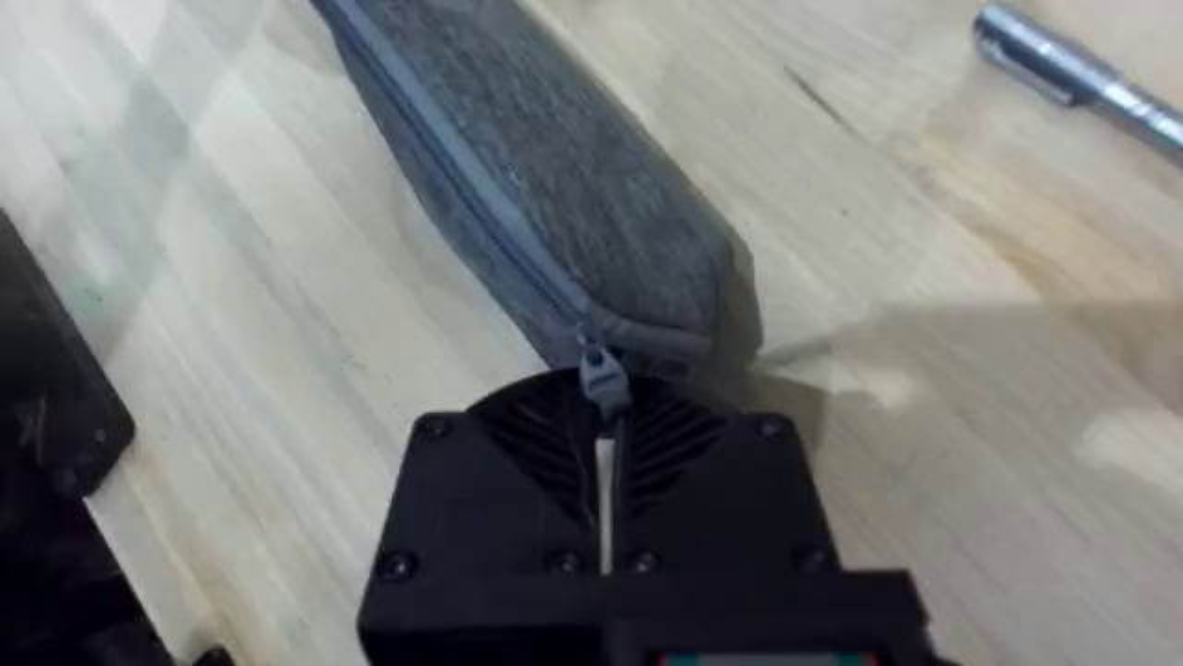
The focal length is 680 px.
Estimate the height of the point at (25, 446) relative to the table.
18 millimetres
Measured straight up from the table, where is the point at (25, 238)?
0 millimetres
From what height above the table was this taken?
264 millimetres
